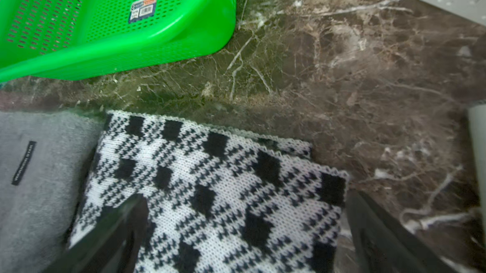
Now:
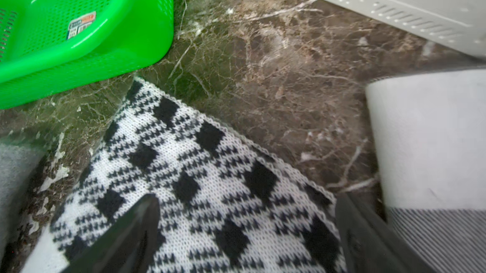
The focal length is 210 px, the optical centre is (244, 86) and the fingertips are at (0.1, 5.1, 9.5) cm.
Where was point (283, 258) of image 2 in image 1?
out of view
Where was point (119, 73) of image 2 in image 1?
[177, 59]
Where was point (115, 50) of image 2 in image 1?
[178, 40]
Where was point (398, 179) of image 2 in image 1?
out of view
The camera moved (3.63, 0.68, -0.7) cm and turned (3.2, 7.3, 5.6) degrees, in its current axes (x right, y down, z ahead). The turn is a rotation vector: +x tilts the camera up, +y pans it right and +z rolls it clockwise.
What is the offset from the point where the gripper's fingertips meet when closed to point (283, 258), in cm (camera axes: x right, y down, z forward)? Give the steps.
Same point in image 1: out of view, so can't triangulate
Depth by eye ≈ 12.1 cm
Right of the camera ≈ 2.2 cm
Down from the camera ≈ 9.3 cm
Offset = (right, down, depth) − fingertips = (2.2, 9.3, 12.1) − (0.1, 5.1, 9.5) = (2.1, 4.2, 2.6) cm
Is that point where the fingertips would close? no
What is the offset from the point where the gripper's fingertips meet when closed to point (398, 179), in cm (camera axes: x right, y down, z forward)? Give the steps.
Same point in image 1: out of view, so can't triangulate
Depth by eye ≈ 12.9 cm
Right of the camera ≈ 9.5 cm
Down from the camera ≈ 5.4 cm
Offset = (right, down, depth) − fingertips = (9.5, 5.4, 12.9) − (0.1, 5.1, 9.5) = (9.4, 0.3, 3.4) cm
Is that point where the fingertips would close? no
